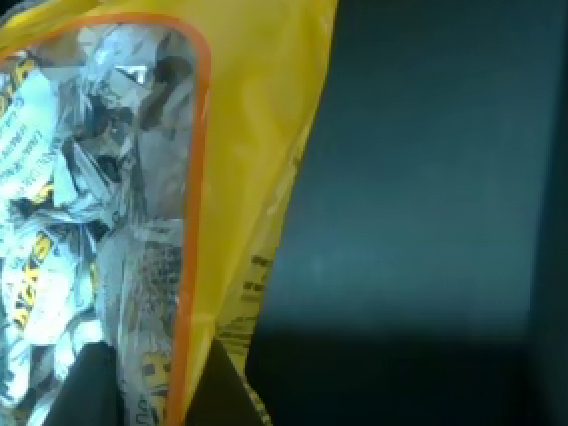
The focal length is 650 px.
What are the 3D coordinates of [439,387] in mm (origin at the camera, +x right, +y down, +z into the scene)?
(56, 65, 269)

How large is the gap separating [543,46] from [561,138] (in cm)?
3.1

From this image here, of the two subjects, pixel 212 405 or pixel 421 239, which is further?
pixel 421 239

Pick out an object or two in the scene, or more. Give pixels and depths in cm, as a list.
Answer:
- box (447, 100): 23.8 cm

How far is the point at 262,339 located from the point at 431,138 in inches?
3.89

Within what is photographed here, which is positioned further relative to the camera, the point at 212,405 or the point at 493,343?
the point at 493,343

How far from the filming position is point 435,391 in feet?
0.884

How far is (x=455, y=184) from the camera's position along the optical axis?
0.809ft

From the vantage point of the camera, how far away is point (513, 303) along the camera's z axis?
261mm

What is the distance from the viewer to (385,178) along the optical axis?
24.5 centimetres

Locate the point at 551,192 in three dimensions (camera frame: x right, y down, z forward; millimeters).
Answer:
(88, -8, 244)

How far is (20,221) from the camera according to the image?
9.0 cm

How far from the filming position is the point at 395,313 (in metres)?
0.260

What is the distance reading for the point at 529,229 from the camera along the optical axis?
0.253 m

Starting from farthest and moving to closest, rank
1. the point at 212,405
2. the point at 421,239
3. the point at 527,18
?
the point at 421,239, the point at 527,18, the point at 212,405

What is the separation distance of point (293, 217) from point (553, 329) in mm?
92

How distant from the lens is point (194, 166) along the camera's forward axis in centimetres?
7.8

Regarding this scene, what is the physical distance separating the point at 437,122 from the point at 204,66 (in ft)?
0.570
